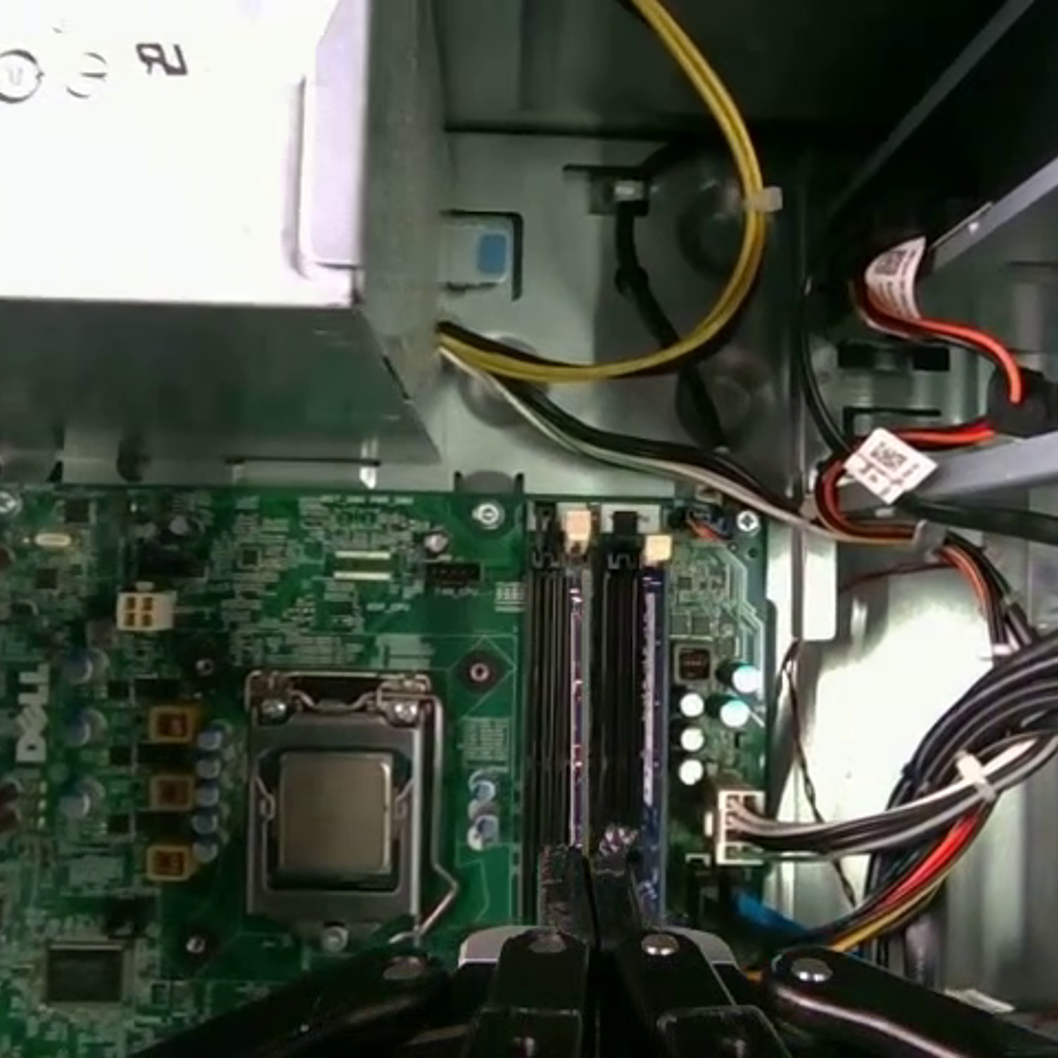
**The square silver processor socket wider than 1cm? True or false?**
True

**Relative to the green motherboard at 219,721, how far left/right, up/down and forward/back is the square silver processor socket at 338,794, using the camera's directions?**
Right 3.3cm, then down 1.9cm, then back 0.4cm

